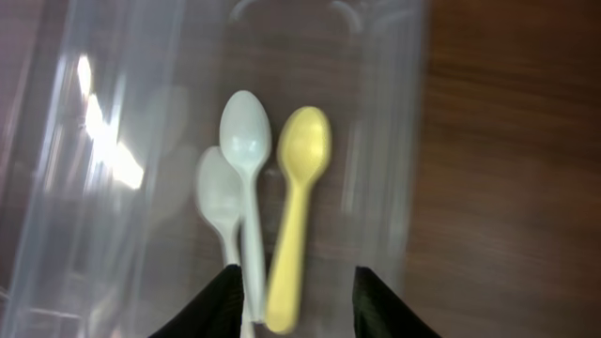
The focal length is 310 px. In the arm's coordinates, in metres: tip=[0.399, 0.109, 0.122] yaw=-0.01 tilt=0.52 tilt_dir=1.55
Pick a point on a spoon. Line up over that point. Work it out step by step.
Spoon: at (245, 132)
Spot straight below the gripper: (297, 234)
Gap right in the picture ~ -0.039 m
Gap up in the picture ~ 0.072 m
Picture right, in the arm's axes = (cos(yaw), sin(yaw)) = (cos(-0.01), sin(-0.01)) = (1.000, -0.010)
Picture up, in the arm's axes = (-sin(yaw), cos(yaw)) = (0.010, 1.000)
Move = gap right * picture right + gap up * picture up = -0.039 * (1.000, -0.010) + 0.072 * (0.010, 1.000) = (-0.038, 0.072) m
Target = tip + move = (0.399, 0.109) + (-0.038, 0.072) = (0.361, 0.181) m
Length of the move = sqrt((-0.038)**2 + 0.072**2) = 0.081 m
Already lined up (within 0.02 m)? 0.081 >= 0.02, so no
